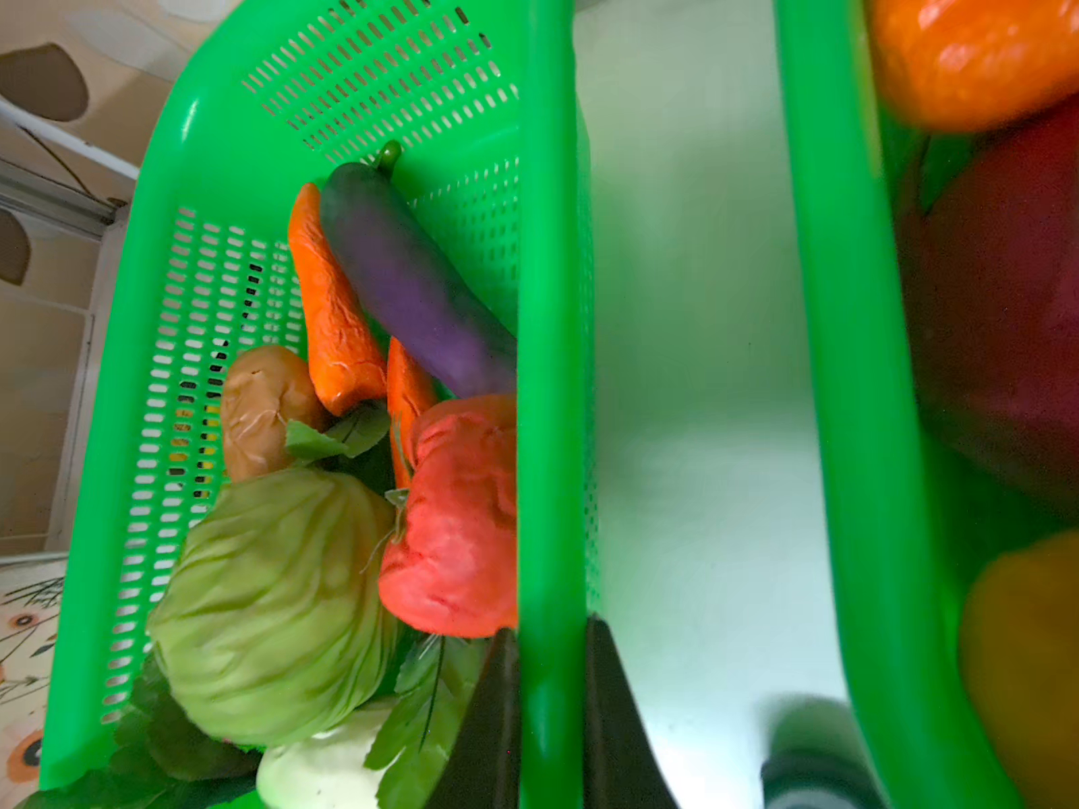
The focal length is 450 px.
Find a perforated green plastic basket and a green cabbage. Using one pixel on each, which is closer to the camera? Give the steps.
Perforated green plastic basket: pixel (305, 82), depth: about 22.3 cm
Green cabbage: pixel (274, 633), depth: about 15.2 cm
Compare the depths: 15.2 < 22.3
Closer to the camera: green cabbage
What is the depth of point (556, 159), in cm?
10.7
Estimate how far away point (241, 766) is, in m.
0.195
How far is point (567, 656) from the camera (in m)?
0.083
